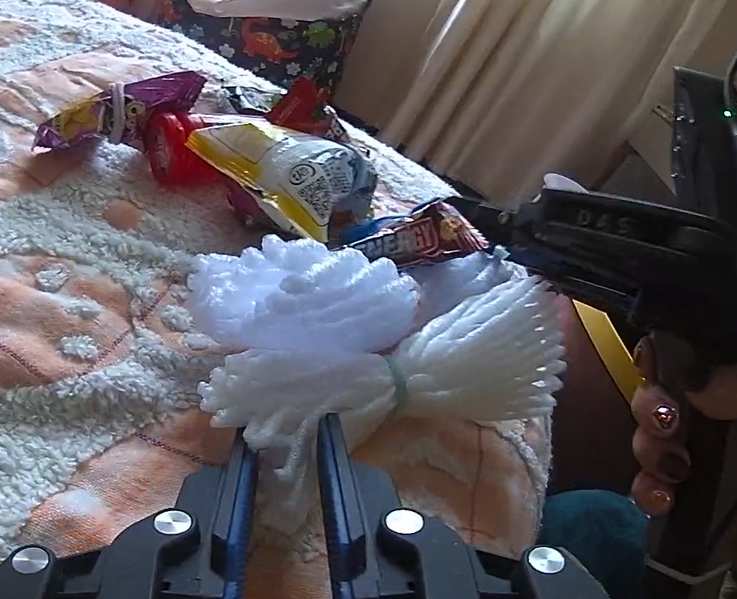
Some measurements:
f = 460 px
Taking depth into account, what's the distance between the purple wrapper near [125, 106] and the energy bar wrapper near [415, 234]? Use cm. Leave out the unit.
13.8
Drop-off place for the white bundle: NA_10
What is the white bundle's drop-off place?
The white bundle's drop-off place is NA_10.
The point at [285, 288] from the point at [75, 506], distance? Use cm. Leave out the unit.
8.4
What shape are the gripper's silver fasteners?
Round, like discs
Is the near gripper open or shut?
The near gripper is open, with a gap between its jaws.
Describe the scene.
A dark gripper with two jaws reaches toward bundles of white, yarn-like material on a fuzzy orange and white cover. Several colourful wrappers lie behind the bundles, and another black gripper-like device comes in from the right. Pale curtains hang in the background.
